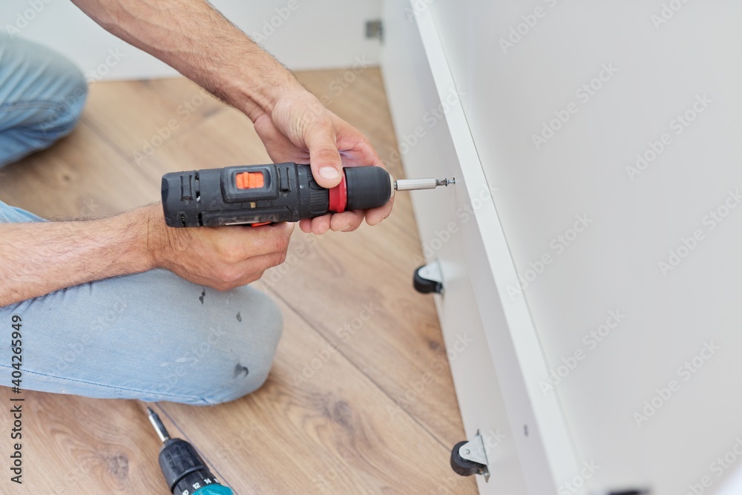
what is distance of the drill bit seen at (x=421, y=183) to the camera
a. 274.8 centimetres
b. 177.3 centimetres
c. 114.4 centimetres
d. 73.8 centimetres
d. 73.8 centimetres

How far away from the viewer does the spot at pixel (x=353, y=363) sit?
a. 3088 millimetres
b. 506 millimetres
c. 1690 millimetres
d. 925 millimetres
d. 925 millimetres

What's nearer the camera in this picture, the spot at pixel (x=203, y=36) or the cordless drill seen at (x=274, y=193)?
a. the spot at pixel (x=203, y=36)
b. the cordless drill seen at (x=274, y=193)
b. the cordless drill seen at (x=274, y=193)

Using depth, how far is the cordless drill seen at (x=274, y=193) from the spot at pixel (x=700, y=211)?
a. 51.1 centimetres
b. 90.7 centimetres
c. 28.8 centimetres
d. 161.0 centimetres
c. 28.8 centimetres

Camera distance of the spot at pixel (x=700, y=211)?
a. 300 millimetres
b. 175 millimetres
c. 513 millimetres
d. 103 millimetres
c. 513 millimetres

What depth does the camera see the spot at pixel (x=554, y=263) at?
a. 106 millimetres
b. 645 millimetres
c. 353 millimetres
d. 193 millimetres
b. 645 millimetres

